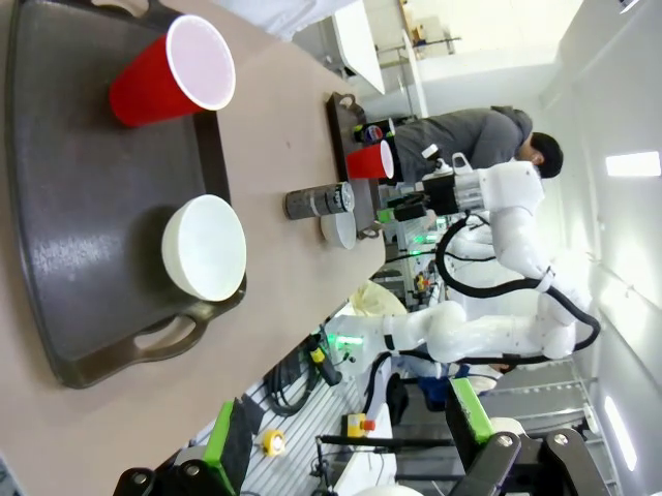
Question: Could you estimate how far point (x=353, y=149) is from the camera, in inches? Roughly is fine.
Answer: 38 in

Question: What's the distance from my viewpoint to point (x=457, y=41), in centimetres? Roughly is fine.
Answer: 375 cm

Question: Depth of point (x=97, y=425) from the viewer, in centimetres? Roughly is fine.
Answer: 29 cm

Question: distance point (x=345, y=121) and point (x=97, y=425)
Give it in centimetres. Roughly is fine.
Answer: 88 cm

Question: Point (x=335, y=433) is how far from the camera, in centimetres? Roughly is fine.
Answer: 108 cm

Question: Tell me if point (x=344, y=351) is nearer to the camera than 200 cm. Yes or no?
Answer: yes

